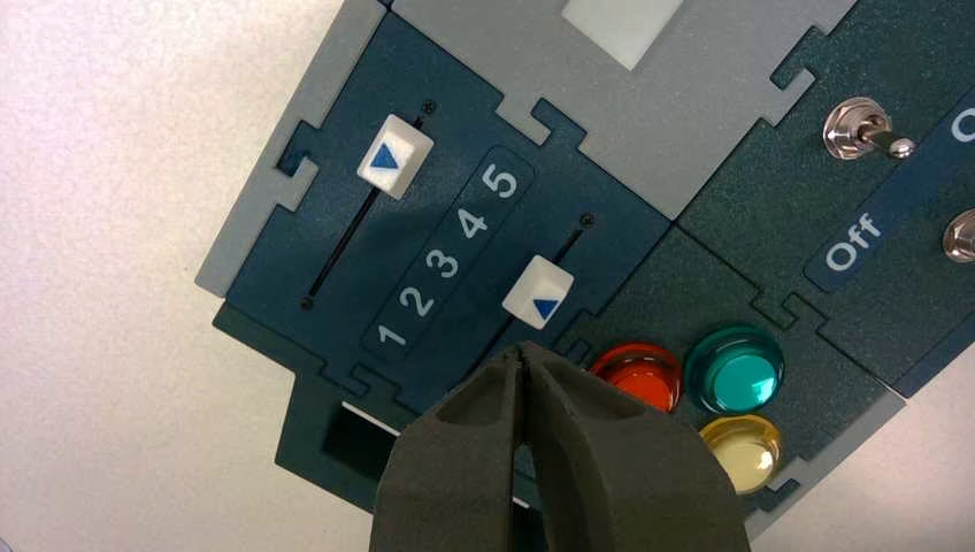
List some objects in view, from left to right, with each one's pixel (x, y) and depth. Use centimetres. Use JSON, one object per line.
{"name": "dark blue control panel", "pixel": [430, 237], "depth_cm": 14.9}
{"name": "red button", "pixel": [649, 373], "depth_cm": 15.6}
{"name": "green button", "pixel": [738, 369], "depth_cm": 15.5}
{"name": "yellow button", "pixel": [749, 447], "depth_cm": 16.7}
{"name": "metal toggle switch", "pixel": [857, 127], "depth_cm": 13.4}
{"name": "metal toggle switch", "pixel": [959, 237], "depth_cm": 14.8}

